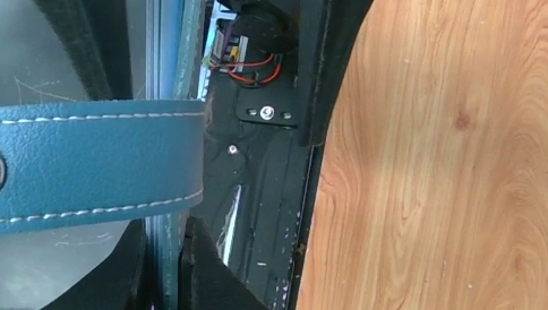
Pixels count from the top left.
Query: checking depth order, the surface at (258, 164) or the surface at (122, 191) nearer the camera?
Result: surface at (122, 191)
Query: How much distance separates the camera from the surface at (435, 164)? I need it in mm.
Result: 465
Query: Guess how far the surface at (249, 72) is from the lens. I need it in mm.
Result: 508
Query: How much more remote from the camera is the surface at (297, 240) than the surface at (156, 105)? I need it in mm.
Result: 391
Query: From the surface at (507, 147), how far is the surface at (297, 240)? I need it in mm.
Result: 199
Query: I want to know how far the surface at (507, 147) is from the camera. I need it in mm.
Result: 456
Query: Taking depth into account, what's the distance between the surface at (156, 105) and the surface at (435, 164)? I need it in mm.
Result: 412
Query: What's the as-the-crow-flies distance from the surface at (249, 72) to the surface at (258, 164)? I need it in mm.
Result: 96
